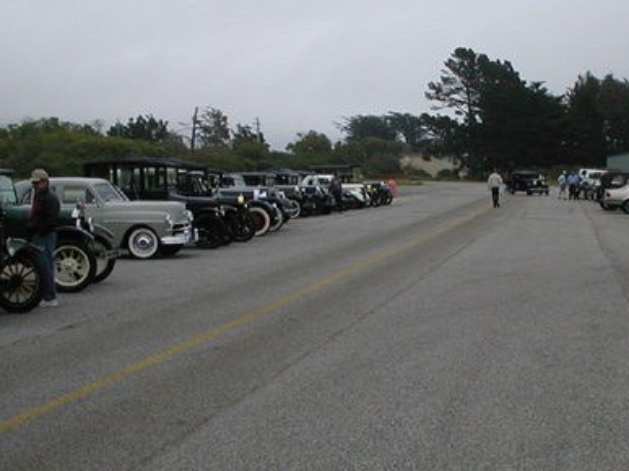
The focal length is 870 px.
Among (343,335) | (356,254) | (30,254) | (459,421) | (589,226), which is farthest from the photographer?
(589,226)

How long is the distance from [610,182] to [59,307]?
34.5 meters

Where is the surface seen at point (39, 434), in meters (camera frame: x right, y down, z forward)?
(-1.82, 1.33, 5.96)

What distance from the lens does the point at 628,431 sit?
572 cm

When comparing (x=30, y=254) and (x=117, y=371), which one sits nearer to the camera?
(x=117, y=371)

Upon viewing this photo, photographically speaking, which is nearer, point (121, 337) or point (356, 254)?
point (121, 337)

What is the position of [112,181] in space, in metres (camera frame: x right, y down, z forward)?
(-4.83, -1.30, 21.66)

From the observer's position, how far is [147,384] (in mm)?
7310

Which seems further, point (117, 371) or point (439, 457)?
point (117, 371)

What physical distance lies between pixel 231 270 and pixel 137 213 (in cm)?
336

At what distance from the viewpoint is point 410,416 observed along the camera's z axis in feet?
20.3

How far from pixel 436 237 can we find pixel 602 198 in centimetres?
2080

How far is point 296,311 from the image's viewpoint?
434 inches

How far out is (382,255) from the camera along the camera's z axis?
1833cm

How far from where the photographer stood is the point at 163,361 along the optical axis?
26.9 feet

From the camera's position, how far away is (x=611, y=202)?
39418mm

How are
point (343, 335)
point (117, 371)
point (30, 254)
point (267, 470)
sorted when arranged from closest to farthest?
point (267, 470) < point (117, 371) < point (343, 335) < point (30, 254)

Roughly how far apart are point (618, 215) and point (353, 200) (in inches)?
519

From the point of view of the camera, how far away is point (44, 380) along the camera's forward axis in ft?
24.9

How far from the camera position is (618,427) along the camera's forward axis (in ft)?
19.0

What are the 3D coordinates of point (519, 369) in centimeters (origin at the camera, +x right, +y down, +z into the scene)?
(182, 120, 764)

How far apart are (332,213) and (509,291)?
2752cm

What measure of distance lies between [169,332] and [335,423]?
4119 millimetres
